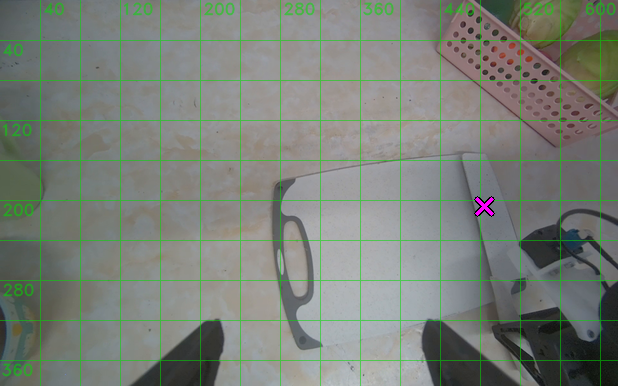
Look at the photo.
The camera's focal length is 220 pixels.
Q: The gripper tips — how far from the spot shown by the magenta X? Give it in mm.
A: 334
